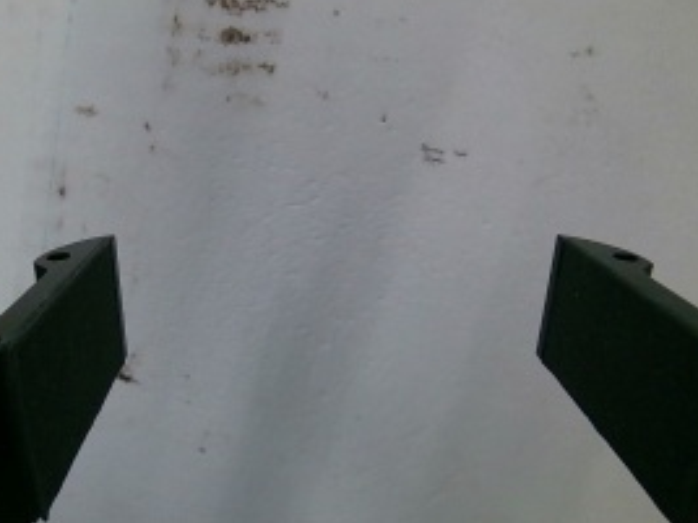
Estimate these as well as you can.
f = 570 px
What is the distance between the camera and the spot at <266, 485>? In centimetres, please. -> 22.6 centimetres
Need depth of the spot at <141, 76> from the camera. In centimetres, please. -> 19.6 centimetres
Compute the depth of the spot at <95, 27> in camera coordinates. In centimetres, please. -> 19.2 centimetres
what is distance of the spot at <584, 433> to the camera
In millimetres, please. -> 224 millimetres
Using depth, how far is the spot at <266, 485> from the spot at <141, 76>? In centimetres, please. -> 16.5 centimetres
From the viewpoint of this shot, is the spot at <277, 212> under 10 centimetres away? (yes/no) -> No
